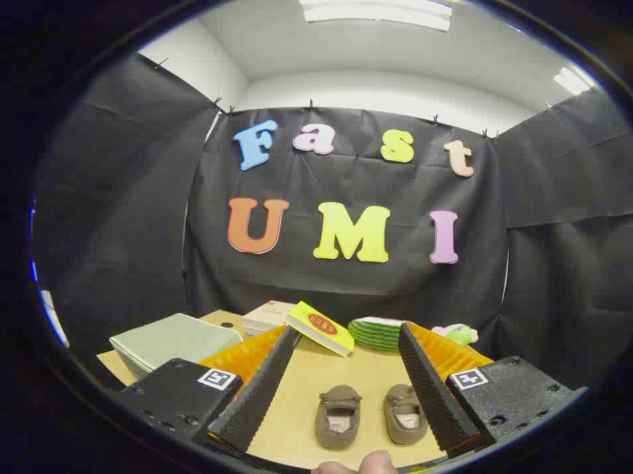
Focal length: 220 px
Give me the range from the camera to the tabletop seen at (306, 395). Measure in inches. 14.9
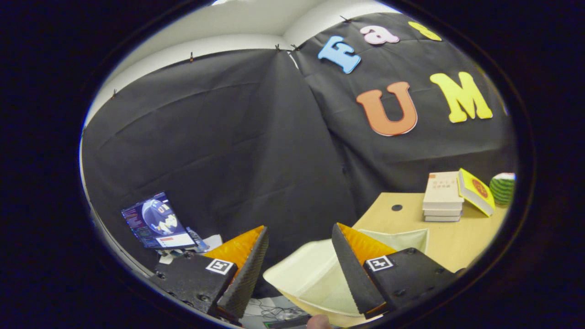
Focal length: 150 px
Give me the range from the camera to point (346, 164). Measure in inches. 39.6
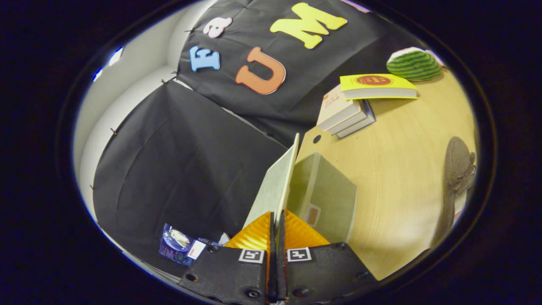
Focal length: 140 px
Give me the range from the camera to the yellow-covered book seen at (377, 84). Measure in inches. 11.6
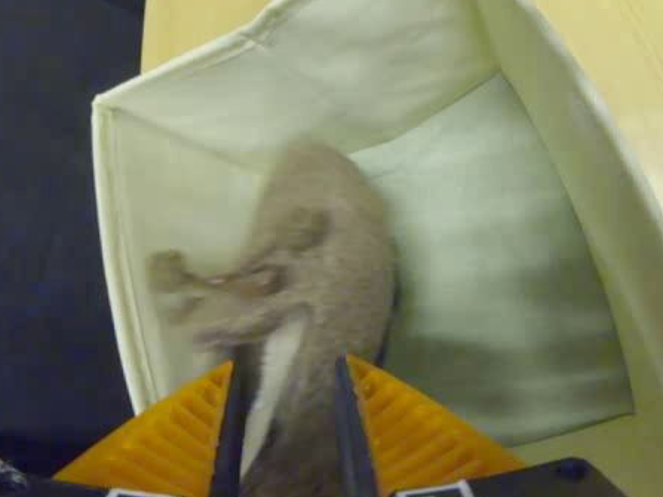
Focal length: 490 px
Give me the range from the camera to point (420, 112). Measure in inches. 11.1
